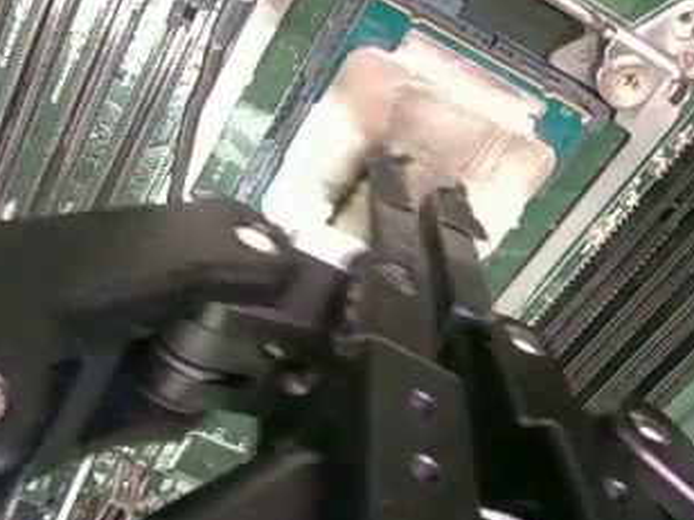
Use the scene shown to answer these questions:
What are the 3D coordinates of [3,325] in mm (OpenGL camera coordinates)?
(-30, -6, -77)

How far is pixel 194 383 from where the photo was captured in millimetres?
104

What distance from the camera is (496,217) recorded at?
0.165m

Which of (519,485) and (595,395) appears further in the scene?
(595,395)

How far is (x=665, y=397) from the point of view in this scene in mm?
199

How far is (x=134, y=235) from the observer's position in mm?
100

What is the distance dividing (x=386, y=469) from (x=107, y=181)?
10.8 centimetres

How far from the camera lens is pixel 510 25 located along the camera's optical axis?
0.498 ft

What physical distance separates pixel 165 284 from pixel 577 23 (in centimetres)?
9.1

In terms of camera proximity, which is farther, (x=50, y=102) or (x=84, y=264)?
(x=50, y=102)

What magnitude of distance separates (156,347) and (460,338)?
0.042 m

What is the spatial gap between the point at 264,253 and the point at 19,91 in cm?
7.2

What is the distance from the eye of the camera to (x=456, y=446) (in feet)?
0.288

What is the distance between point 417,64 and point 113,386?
0.254 ft

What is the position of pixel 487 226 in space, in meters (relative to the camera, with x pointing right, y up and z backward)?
(0.026, 0.006, -0.166)

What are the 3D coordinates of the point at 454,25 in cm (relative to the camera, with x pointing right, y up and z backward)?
(1.8, 3.9, -14.9)

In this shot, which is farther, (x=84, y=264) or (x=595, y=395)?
(x=595, y=395)

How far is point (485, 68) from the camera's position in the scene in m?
0.152

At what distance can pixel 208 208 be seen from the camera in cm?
11.6

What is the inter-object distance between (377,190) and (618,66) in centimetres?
4.6

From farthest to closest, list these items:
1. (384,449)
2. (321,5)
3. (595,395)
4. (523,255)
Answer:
(595,395) → (523,255) → (321,5) → (384,449)

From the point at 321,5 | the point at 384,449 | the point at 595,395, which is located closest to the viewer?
the point at 384,449

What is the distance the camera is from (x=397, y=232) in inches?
5.44
